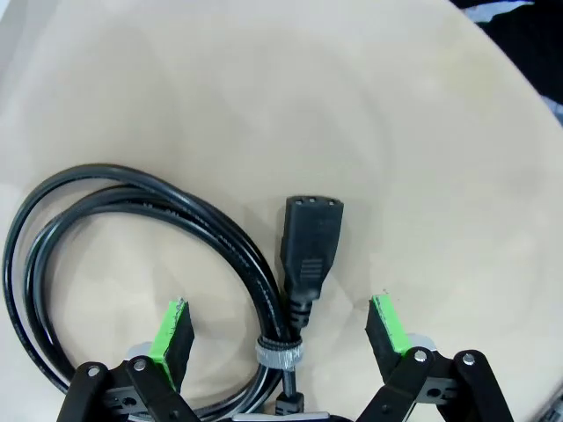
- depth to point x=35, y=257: 0.125 m
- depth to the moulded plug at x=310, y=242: 0.125 m
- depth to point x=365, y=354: 0.158 m
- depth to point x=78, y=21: 0.109 m
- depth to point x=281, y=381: 0.156 m
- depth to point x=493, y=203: 0.145 m
